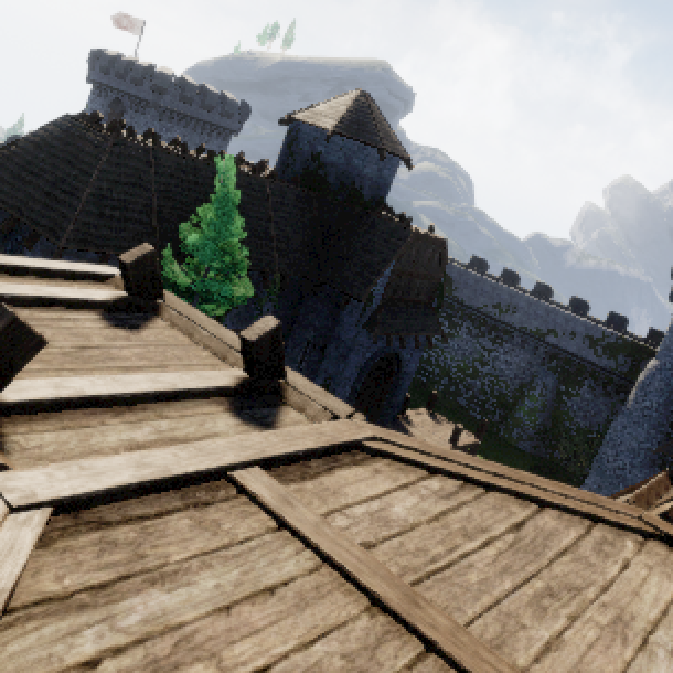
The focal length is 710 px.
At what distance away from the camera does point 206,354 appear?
5.55 metres

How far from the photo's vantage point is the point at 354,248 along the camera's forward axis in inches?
1152

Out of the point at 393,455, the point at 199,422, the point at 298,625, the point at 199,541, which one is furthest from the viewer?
the point at 393,455

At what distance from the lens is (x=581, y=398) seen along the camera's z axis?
52026 mm

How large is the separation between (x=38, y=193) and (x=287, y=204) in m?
10.3

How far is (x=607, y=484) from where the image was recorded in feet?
154

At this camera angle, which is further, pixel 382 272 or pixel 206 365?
pixel 382 272

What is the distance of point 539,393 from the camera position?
5260 centimetres

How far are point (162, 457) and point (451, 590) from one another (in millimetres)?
1556

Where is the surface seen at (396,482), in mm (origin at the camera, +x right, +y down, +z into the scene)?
(366, 880, 4635)

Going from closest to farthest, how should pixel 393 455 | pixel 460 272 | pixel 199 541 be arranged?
1. pixel 199 541
2. pixel 393 455
3. pixel 460 272

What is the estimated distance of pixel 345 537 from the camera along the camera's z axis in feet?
12.0

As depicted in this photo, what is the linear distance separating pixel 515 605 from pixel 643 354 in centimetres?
4950

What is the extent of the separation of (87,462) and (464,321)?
54.9m

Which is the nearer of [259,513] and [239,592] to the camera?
[239,592]

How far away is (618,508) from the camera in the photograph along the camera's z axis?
549cm

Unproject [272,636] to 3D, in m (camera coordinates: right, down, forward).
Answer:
(-0.25, 1.11, 2.85)

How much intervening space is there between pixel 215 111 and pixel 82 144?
43.3m

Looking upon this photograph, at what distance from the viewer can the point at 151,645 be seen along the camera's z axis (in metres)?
2.57

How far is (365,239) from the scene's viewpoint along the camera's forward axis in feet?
96.2

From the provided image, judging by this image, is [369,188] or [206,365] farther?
[369,188]

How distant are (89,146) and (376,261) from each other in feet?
39.9

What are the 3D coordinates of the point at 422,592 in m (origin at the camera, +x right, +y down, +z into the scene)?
(0.40, 1.17, 3.55)
